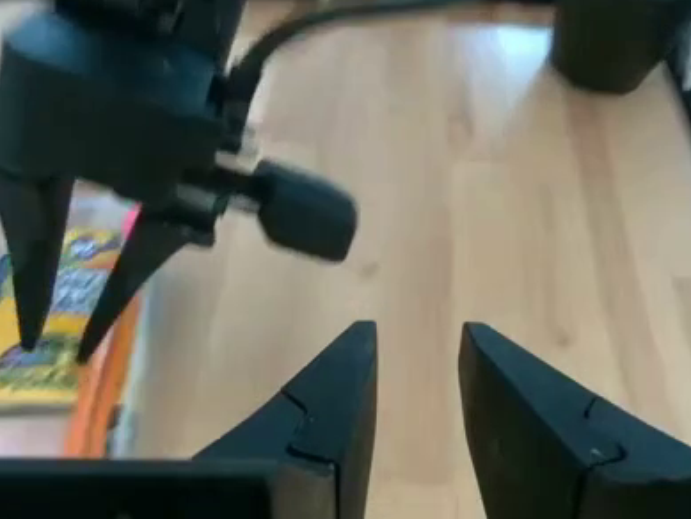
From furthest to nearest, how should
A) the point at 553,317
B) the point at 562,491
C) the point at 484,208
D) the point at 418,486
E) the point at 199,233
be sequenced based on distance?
1. the point at 484,208
2. the point at 553,317
3. the point at 418,486
4. the point at 199,233
5. the point at 562,491

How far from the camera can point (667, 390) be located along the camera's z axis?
316 mm

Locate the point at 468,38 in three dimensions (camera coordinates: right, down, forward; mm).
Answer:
(108, -194, 497)

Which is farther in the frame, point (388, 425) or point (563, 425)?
point (388, 425)

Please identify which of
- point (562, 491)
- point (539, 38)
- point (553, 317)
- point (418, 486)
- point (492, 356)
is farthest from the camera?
point (539, 38)

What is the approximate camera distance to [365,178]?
0.403 metres

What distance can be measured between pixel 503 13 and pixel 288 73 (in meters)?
0.213

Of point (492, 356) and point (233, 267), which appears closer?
point (492, 356)

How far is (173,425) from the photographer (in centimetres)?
30.4

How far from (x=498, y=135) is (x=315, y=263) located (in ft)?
0.582

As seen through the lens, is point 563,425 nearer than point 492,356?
Yes

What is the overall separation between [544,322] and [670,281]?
0.302 feet

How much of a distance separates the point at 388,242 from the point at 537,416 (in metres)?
0.306

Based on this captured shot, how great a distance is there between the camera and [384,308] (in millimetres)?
345

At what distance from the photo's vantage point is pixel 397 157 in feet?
1.362

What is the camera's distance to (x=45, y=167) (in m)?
0.167

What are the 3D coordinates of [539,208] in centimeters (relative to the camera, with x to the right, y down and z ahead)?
(13.3, -3.5, 38.9)

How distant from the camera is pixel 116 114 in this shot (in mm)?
155

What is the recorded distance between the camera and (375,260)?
364mm

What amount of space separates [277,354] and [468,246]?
0.140 metres

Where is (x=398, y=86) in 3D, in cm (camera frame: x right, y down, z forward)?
(4.3, -13.9, 45.9)

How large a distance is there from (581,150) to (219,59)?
31.9 centimetres

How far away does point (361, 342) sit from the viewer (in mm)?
95
